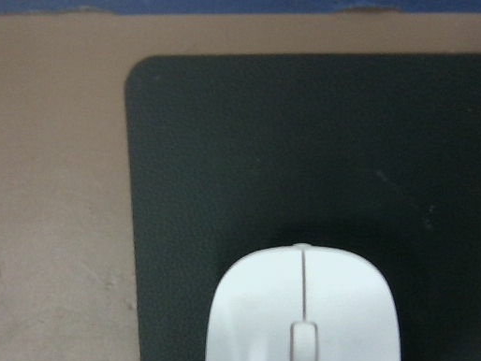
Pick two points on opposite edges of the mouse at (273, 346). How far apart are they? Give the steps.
Actual size ≈ 5.9 cm
Edges: (206, 346), (400, 346)
Apparent size = 400 − 206 = 194 px
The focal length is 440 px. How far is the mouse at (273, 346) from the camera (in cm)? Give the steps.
Distance = focal length × actual size ÷ apparent size = 440 × 5.9 ÷ 194 = 13.4 cm
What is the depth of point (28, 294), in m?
0.155
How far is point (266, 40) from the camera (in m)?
0.139
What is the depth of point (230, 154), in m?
0.145
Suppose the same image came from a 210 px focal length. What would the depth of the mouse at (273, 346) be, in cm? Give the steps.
Distance = focal length × actual size ÷ apparent size = 210 × 5.9 ÷ 194 = 6.4 cm
